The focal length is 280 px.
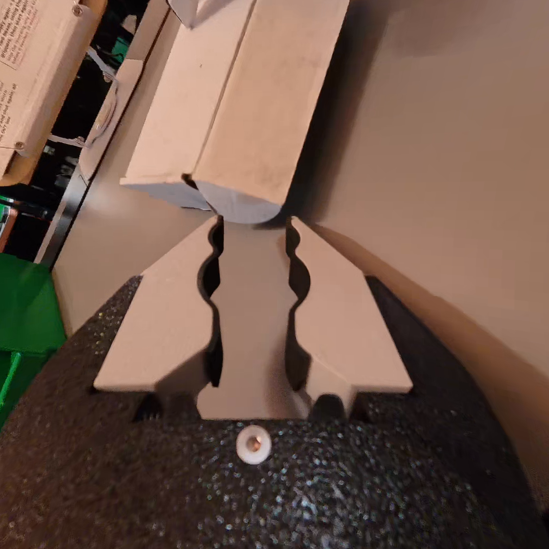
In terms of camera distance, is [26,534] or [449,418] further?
[449,418]

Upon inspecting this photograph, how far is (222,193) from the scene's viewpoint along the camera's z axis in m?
0.145

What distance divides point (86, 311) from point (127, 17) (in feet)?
8.894

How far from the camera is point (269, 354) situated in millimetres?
157

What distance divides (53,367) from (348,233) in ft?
0.406

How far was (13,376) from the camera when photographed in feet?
0.978

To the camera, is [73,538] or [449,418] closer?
[73,538]

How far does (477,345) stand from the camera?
0.341 ft

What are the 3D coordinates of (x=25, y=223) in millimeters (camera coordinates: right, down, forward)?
(-1602, -338, 1700)

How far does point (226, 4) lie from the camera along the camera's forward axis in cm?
15.8

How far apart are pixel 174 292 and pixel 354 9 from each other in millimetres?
206

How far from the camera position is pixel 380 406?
6.4 centimetres

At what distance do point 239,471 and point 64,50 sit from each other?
0.500m

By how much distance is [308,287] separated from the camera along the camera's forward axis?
0.308ft

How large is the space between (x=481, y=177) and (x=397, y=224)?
0.034 m

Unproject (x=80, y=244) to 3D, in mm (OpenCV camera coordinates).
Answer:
(-299, -49, 417)

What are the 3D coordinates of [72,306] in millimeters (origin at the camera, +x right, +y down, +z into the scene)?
(-276, 40, 377)

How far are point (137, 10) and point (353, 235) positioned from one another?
7.178 ft

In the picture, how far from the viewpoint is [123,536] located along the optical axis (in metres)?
0.043

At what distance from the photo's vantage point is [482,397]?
0.067m
